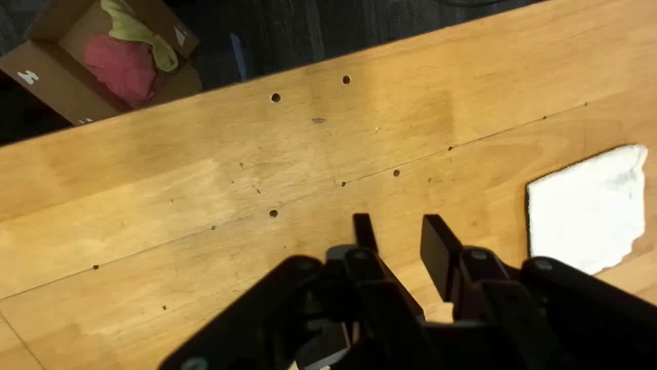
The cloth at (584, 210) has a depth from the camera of 22.8 inches.
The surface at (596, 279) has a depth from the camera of 4.5 inches.
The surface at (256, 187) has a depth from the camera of 16.8 inches.
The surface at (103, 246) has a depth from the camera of 15.7 inches.
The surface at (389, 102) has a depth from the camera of 17.2 inches.
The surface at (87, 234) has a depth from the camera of 15.4 inches.
